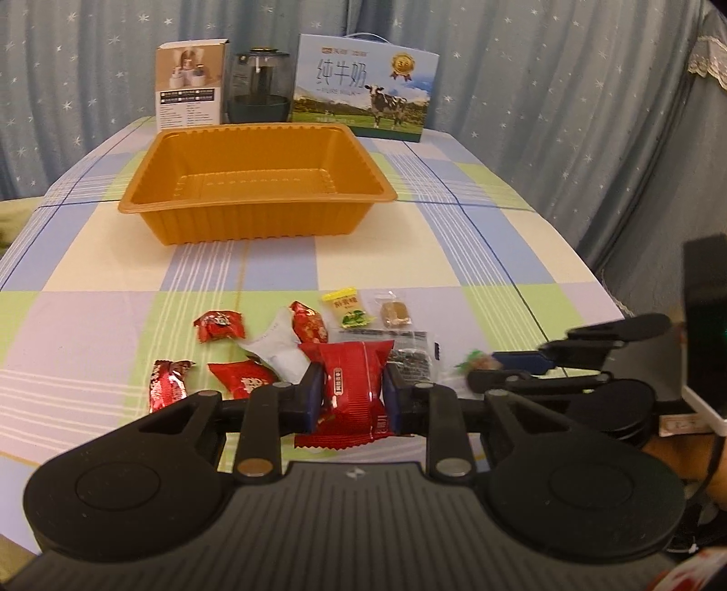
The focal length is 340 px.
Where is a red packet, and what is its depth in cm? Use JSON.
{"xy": [216, 325], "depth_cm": 23.9}
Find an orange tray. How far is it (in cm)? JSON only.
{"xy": [256, 179], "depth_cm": 43.9}
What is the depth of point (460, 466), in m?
0.06
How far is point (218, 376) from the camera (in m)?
0.21
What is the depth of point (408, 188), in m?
0.49
